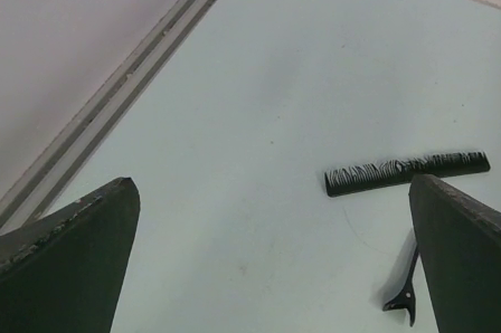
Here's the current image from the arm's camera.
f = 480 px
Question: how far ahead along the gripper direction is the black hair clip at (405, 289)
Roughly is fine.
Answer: 0.07 m.

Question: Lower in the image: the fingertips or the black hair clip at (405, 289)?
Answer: The black hair clip at (405, 289).

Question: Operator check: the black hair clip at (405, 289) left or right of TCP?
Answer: Right.

